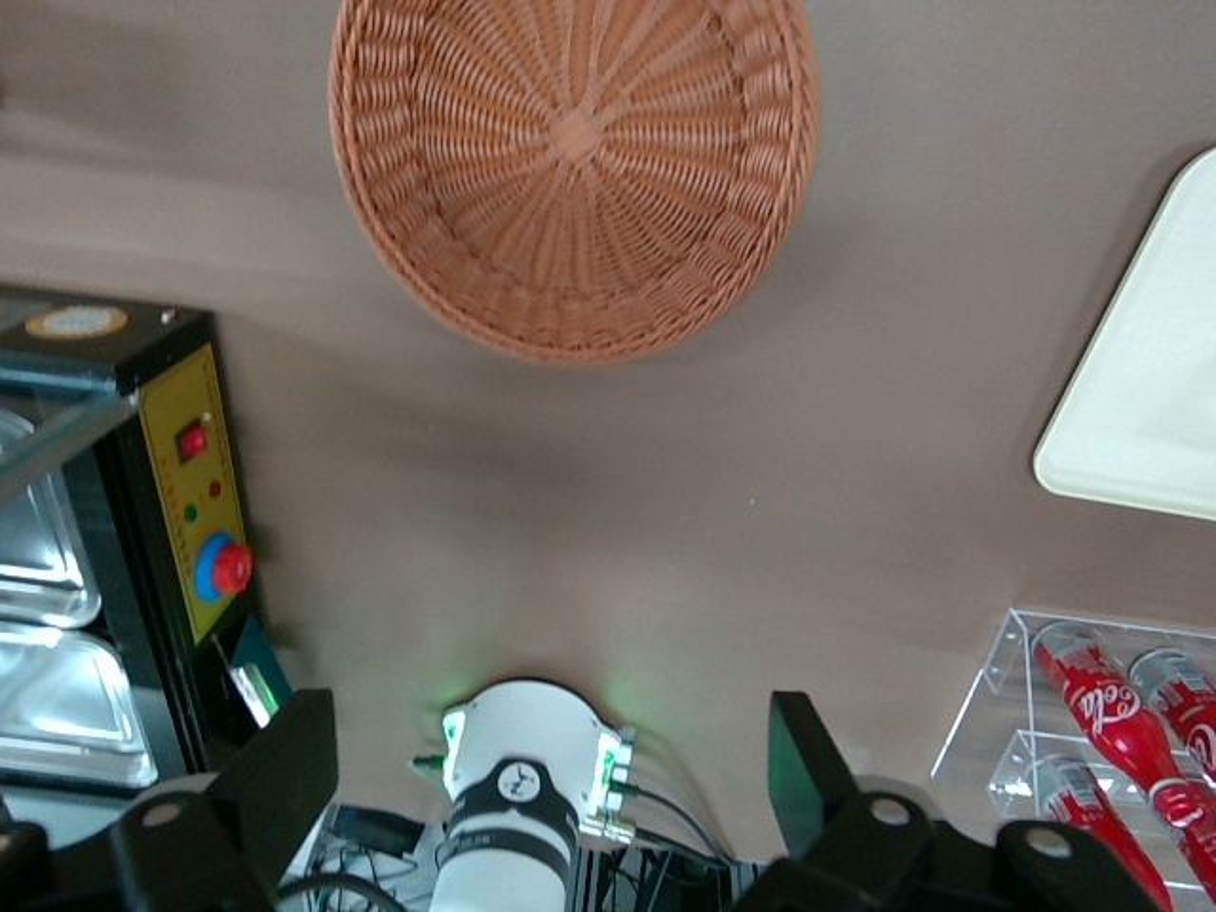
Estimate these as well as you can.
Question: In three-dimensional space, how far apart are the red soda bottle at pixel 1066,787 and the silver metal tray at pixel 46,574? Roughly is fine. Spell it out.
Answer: Eighty-eight centimetres

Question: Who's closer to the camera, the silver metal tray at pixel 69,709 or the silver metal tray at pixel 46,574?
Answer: The silver metal tray at pixel 46,574

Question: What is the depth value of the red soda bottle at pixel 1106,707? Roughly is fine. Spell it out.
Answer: Fifty-eight centimetres

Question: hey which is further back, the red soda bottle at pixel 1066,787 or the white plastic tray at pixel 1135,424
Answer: The red soda bottle

